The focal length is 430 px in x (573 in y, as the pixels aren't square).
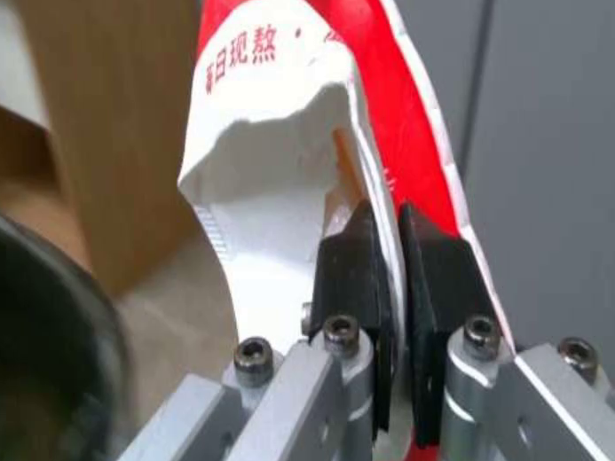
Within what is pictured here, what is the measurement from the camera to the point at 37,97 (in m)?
0.698

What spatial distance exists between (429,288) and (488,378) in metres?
0.022

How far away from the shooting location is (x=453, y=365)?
86 millimetres

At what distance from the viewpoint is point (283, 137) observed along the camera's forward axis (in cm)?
13.6

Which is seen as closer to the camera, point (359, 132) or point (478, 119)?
point (359, 132)

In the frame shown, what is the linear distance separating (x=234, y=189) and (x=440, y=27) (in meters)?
0.572

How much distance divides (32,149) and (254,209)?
1153 mm

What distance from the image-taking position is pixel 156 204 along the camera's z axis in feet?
3.057

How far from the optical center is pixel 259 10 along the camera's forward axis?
0.457ft

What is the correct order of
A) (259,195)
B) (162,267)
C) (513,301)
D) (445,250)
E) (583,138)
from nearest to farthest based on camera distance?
(445,250), (259,195), (583,138), (513,301), (162,267)

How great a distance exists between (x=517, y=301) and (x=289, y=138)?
28.43 inches

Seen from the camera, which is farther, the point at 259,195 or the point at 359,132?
the point at 259,195

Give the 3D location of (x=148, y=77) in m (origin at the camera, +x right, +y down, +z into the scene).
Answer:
(-0.296, -0.217, 0.847)

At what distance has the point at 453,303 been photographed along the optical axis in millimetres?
96

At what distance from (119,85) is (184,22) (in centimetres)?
16.8

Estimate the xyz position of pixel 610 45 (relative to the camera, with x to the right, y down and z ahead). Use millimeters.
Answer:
(385, -177, 514)

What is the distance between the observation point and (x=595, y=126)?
559mm

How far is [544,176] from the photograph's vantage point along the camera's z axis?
0.627 m

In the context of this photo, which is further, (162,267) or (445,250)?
(162,267)

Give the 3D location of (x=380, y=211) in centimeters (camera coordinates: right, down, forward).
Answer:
(2.0, -0.4, 11.9)

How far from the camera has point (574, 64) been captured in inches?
21.46

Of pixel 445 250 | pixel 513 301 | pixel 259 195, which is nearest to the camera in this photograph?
pixel 445 250

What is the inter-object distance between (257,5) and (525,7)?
546 mm
